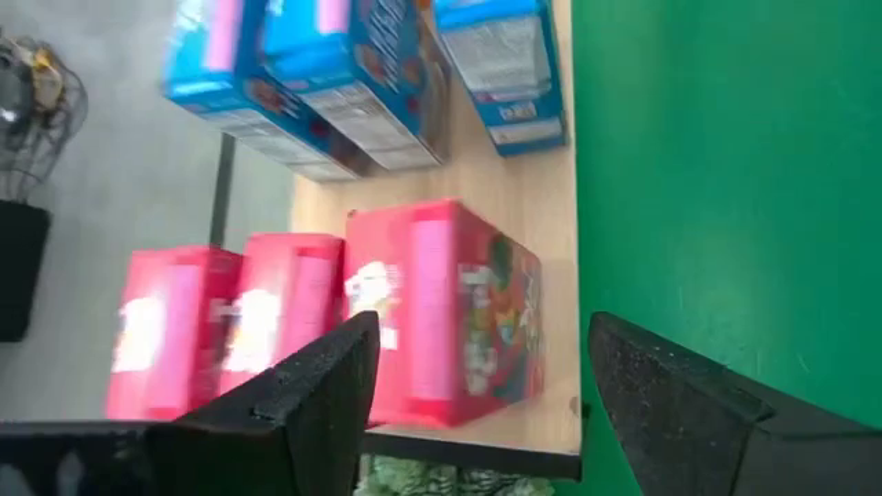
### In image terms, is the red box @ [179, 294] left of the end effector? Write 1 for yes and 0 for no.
1

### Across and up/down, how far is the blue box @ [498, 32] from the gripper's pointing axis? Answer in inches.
0.3 inches to the right, then 3.0 inches up

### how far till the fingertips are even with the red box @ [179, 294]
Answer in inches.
roughly 2.4 inches

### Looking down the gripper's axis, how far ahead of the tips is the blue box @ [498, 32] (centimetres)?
roughly 8.2 centimetres

